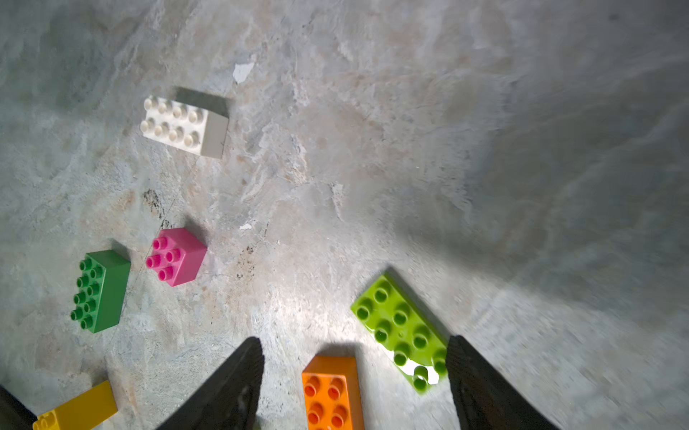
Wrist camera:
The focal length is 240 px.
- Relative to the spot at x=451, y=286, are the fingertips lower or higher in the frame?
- Lower.
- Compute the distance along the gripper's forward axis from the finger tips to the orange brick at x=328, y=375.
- 36 mm.
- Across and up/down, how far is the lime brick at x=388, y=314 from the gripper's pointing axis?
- Right by 23 mm / down by 36 mm.
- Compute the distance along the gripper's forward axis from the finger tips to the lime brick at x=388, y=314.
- 49 mm.
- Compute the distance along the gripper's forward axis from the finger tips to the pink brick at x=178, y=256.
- 94 mm.
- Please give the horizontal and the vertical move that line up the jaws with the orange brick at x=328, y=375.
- Left by 15 mm / down by 74 mm.
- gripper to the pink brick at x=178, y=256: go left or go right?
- Left.
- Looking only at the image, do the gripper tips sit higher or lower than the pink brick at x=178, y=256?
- Lower.
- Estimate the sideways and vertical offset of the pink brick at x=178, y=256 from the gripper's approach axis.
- Left by 139 mm / down by 28 mm.
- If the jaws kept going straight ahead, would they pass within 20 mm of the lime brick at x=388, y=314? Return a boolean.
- False
